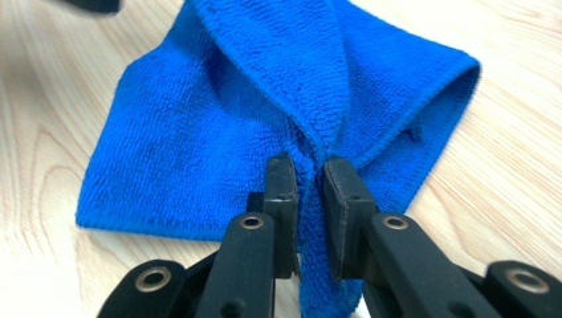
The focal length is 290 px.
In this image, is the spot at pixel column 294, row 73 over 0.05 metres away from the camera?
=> Yes
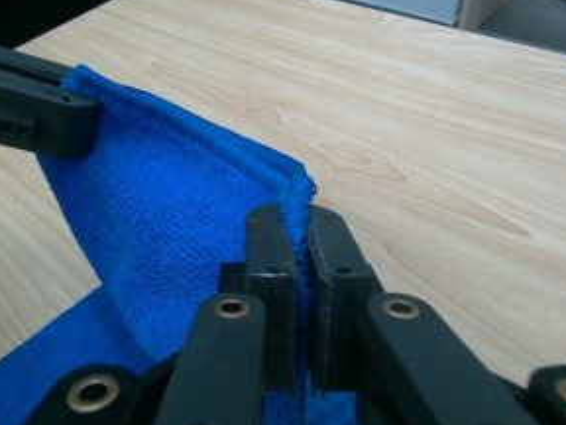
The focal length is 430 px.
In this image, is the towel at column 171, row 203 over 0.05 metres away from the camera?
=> Yes
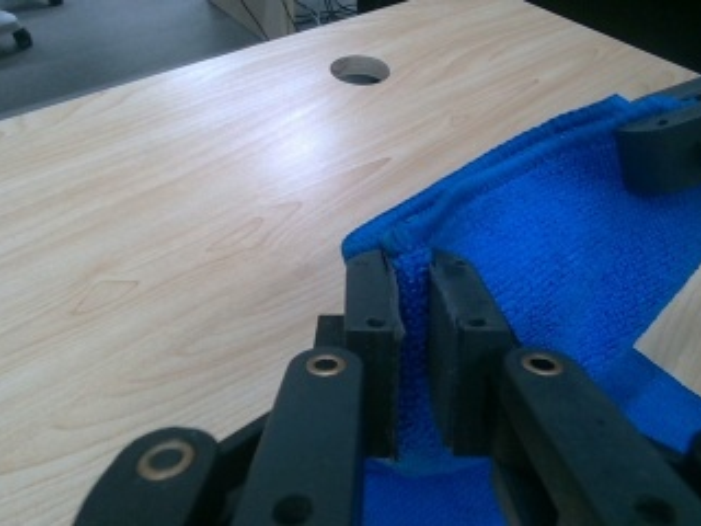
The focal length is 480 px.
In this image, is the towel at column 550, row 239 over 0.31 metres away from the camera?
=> No
